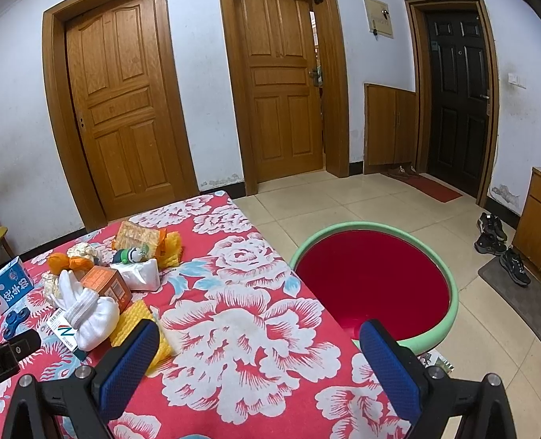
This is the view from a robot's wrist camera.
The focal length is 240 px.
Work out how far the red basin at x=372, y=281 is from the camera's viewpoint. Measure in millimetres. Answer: 422
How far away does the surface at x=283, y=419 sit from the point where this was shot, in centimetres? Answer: 13
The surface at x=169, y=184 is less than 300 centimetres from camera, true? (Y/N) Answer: Y.
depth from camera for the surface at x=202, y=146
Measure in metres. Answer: 1.66
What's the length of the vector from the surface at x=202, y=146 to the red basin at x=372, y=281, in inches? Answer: 61
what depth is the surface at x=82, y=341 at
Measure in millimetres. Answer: 155
